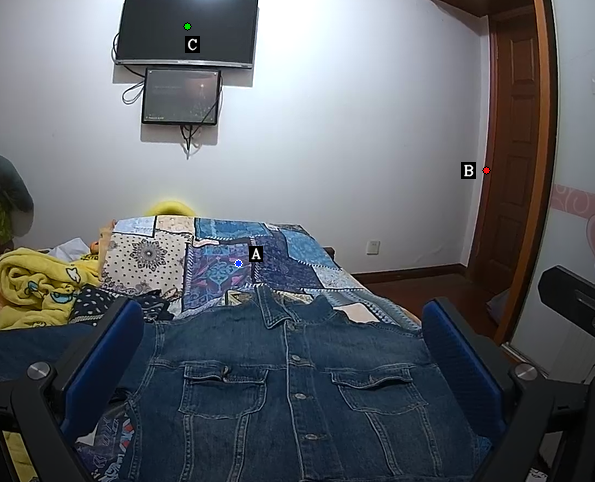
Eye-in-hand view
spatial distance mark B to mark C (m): 2.20
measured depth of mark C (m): 1.40
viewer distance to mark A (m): 0.92
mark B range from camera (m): 2.16
